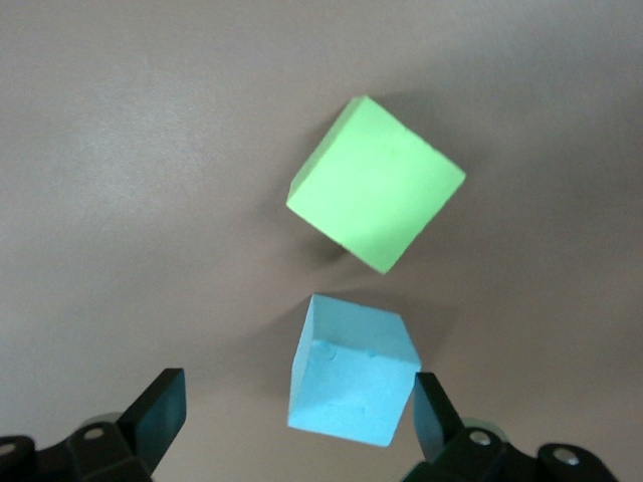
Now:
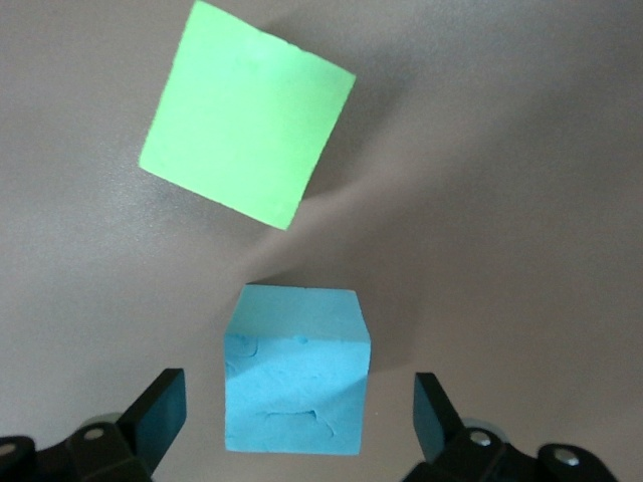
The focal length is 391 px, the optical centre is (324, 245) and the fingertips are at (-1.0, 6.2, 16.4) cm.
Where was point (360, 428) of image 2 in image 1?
[395, 426]
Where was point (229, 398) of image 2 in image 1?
[303, 386]
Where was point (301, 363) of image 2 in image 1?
[365, 371]
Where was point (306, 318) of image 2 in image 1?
[369, 335]
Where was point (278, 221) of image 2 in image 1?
[381, 266]
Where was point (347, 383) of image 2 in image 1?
[395, 392]
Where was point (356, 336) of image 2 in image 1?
[409, 358]
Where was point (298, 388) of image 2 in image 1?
[357, 389]
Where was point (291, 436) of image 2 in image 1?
[341, 423]
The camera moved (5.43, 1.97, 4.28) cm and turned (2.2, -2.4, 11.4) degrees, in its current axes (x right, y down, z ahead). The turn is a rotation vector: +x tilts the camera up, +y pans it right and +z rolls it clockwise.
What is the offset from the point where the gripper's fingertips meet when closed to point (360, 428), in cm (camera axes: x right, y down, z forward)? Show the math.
Same point in image 1: (395, 426)
Lens distortion: small
With the camera's turn undone = (395, 426) rotated by (-2.2, 2.4, -11.4) degrees = (450, 427)
Parallax in x = 450 - 360 = 90 px
Pixels from centre = 450 - 324 = 126 px
Depth = (focal length * move right - pixels from centre * move ahead) / parallax = (391 * 5.43 - 126 * 4.28) / 90 = (2123.13 - 539.28) / 90 = 1583.85 / 90 = 17.6 cm
Right of the camera = (x - centre x) * depth / focal length = (360 - 324) * 17.6 / 391 = 1.6 cm
Down from the camera = (y - centre y) * depth / focal length = (428 - 245) * 17.6 / 391 = 8.2 cm
Offset = (right, down, depth) - fingertips = (1.6, 8.2, 17.6) - (-1.0, 6.2, 16.4) = (2.6, 2.0, 1.2) cm
Between the fingers? no
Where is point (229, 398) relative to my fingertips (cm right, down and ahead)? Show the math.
Same point in image 1: (303, 386)
Lens distortion: small
With the camera's turn undone = (303, 386) rotated by (-2.2, 2.4, -11.4) degrees = (349, 403)
Parallax in x = 349 - 229 = 120 px
Pixels from centre = 349 - 324 = 25 px
Depth = (focal length * move right - pixels from centre * move ahead) / parallax = (391 * 5.43 - 25 * 4.28) / 120 = (2123.13 - 107) / 120 = 2016.13 / 120 = 16.8 cm
Right of the camera = (x - centre x) * depth / focal length = (229 - 324) * 16.8 / 391 = -4.1 cm
Down from the camera = (y - centre y) * depth / focal length = (398 - 245) * 16.8 / 391 = 6.6 cm
Offset = (right, down, depth) - fingertips = (-4.1, 6.6, 16.8) - (-1.0, 6.2, 16.4) = (-3.1, 0.4, 0.4) cm
Between the fingers? maybe
